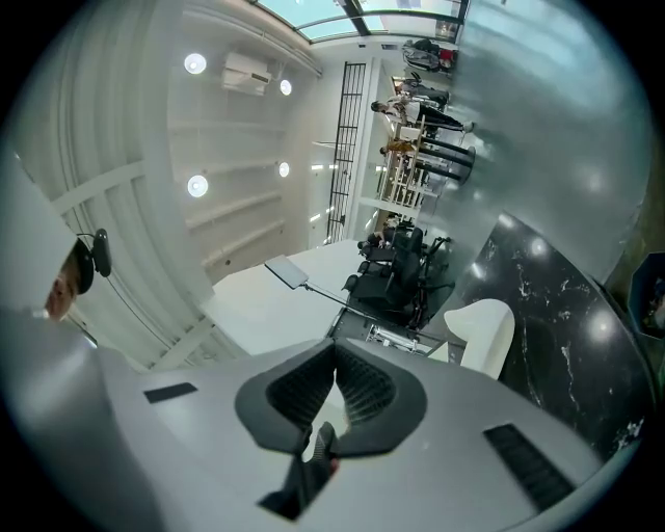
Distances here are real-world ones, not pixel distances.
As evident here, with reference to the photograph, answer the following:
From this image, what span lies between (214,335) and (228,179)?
5154 millimetres

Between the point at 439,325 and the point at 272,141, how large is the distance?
7658 millimetres

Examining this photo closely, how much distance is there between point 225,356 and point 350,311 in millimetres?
2637

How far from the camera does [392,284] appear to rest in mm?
1717

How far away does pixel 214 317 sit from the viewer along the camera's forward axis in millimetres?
1427

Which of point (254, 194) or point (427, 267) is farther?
point (254, 194)

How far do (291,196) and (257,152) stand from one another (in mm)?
2594

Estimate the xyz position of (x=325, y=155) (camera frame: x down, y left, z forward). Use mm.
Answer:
(-4846, 349, 6272)

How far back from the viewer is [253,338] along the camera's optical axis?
1.365m

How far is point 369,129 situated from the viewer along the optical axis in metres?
4.642

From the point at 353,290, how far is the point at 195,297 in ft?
6.543

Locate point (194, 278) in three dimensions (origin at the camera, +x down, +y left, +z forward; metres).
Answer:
(0.182, 1.525, 1.389)

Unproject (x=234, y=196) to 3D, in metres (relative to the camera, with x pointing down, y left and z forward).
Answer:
(-2.477, 3.738, 5.086)

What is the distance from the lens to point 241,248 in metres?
6.059

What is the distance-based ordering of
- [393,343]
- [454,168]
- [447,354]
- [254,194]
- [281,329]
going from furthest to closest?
[254,194]
[454,168]
[281,329]
[393,343]
[447,354]

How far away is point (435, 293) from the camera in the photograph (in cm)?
174.0

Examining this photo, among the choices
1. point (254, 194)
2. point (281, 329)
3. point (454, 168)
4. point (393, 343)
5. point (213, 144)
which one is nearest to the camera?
point (393, 343)

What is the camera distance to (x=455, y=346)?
273 millimetres

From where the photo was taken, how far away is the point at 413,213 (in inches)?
217.15

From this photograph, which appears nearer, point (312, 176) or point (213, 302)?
point (213, 302)

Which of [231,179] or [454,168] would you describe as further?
[231,179]

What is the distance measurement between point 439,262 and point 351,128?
5980mm

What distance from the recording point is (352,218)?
22.004 ft
